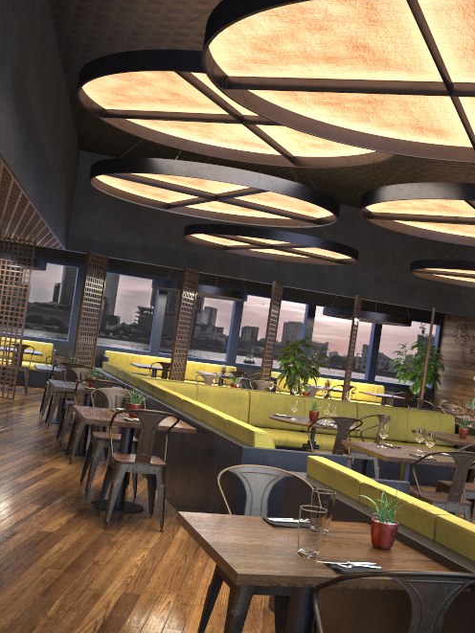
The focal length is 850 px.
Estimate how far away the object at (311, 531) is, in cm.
313.5
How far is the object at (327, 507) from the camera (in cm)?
355.6
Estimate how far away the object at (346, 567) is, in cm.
305.2
